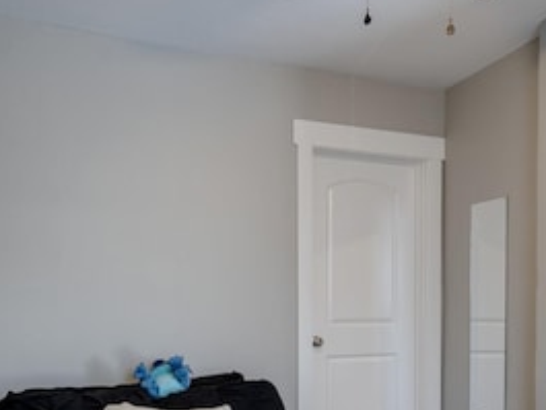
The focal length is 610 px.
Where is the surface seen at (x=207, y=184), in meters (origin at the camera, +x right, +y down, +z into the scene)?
(-0.34, -0.09, 3.29)

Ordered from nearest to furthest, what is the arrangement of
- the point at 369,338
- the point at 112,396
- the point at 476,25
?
the point at 112,396
the point at 476,25
the point at 369,338

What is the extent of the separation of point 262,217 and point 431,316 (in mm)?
1234

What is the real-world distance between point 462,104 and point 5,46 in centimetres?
245

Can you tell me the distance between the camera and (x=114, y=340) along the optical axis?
9.87 feet

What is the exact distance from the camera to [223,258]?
326 centimetres

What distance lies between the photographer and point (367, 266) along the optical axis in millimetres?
3661

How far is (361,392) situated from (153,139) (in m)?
1.88

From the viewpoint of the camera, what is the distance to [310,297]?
337 centimetres

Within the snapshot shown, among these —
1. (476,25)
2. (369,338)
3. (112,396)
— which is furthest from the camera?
(369,338)

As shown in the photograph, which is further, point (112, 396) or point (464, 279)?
point (464, 279)

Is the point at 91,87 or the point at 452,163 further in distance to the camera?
the point at 452,163

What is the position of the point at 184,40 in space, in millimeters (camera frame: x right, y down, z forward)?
(-429, -801, 3263)

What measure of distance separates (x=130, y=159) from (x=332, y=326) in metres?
1.46

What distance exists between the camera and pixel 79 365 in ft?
9.66

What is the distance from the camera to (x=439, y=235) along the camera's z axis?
12.2ft

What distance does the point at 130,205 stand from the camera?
315 cm

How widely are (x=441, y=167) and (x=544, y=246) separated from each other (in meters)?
1.14

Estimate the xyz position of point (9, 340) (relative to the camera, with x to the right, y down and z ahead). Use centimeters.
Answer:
(-122, 65, 287)

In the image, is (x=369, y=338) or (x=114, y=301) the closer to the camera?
(x=114, y=301)

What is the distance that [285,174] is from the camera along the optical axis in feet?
11.3

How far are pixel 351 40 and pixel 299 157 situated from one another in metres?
0.67

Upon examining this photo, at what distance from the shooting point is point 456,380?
3.49 m
